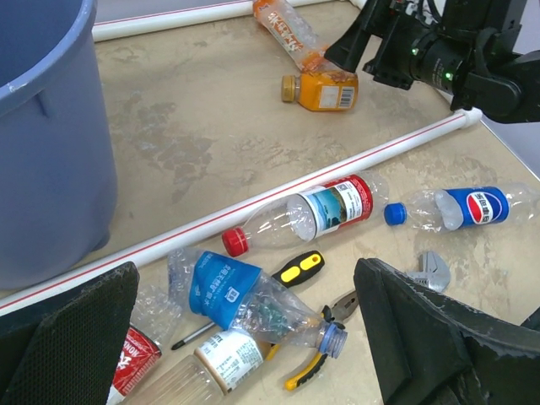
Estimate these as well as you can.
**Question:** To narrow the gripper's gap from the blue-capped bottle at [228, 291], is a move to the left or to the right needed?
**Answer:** Left.

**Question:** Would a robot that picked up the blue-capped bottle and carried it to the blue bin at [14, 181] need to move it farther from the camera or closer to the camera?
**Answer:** Closer.

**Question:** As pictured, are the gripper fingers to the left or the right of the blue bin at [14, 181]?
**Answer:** Right.

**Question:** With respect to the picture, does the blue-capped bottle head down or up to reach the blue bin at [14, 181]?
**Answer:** Up.

